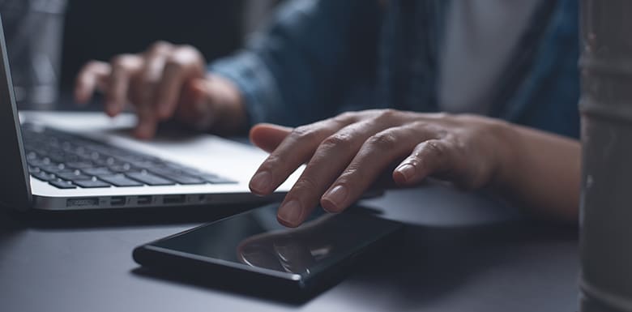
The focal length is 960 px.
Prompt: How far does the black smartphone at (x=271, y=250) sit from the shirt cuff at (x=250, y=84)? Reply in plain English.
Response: The straight-line distance between the shirt cuff at (x=250, y=84) and the black smartphone at (x=271, y=250) is 61.0 cm.

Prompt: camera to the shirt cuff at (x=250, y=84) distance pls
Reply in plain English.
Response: The camera's distance to the shirt cuff at (x=250, y=84) comes out to 108.4 cm.

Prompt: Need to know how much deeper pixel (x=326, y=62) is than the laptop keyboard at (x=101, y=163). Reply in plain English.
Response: The difference in camera distance, pixel (x=326, y=62) minus the laptop keyboard at (x=101, y=163), is 49.1 cm.

